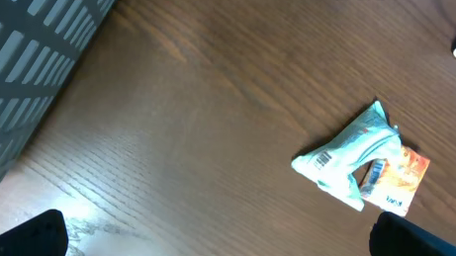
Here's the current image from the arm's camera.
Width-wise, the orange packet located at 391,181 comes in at 2.2in.
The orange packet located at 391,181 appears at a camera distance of 14.3in.
